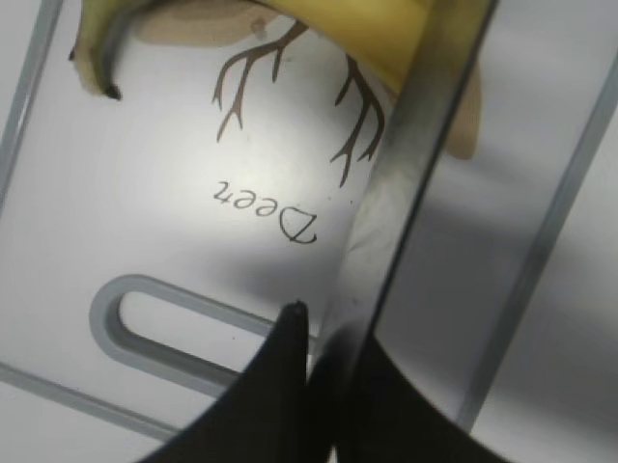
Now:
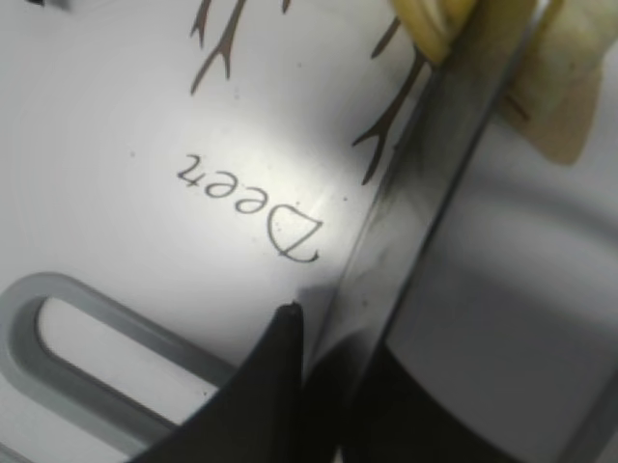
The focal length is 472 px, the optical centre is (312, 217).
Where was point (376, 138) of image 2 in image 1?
[345, 155]
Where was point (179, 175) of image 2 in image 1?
[214, 196]
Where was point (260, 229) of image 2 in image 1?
[275, 225]
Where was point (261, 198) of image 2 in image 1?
[273, 204]
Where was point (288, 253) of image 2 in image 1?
[295, 238]
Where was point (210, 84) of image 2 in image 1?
[230, 133]
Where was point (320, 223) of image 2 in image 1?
[314, 216]
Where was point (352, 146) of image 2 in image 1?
[330, 163]
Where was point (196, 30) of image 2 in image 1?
[215, 99]
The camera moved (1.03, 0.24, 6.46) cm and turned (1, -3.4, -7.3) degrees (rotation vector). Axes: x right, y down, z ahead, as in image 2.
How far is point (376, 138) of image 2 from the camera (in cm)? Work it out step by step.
In image 1: (345, 155)
Lens distortion: small
With the camera's turn undone = (345, 155) rotated by (-1, 3.4, 7.3) degrees = (380, 169)
Parallax in y = 169 - 138 = 31 px
Pixels from centre = 169 - 217 = -48 px
Depth = (focal length × move down - pixels from centre × move ahead) / parallax = (472 × 0.24 - (-48) × 6.46) / 31 = (113.28 - (-310.08)) / 31 = 423.36 / 31 = 13.7 cm
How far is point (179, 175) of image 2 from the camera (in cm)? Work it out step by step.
In image 1: (214, 196)
Lens distortion: small
With the camera's turn undone = (214, 196) rotated by (-1, 3.4, 7.3) degrees = (246, 194)
Parallax in x = 246 - 179 = 67 px
Pixels from centre = 246 - 312 = -66 px
Depth = (focal length × move right - pixels from centre × move ahead) / parallax = (472 × 1.03 - (-66) × 6.46) / 67 = (486.16 - (-426.36)) / 67 = 912.52 / 67 = 13.6 cm
